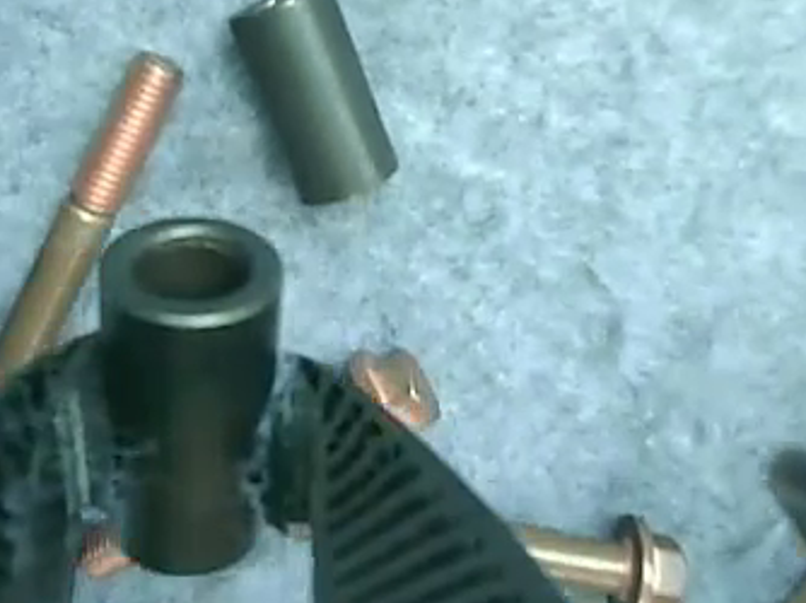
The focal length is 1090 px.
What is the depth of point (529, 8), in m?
0.18
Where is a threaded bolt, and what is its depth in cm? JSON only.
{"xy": [85, 206], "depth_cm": 18.5}
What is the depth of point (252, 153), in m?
0.19
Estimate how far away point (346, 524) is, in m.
0.10
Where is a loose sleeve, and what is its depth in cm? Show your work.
Position in the image: (312, 95)
Edges: (266, 114), (366, 76)
Span in pixels = sqrt((366 - 266)**2 + (114 - 76)**2) = 107 px
True span ~ 1.7 cm
Distance = focal length * true span / span in pixels = 1090 * 1.7 / 107 = 17.3 cm
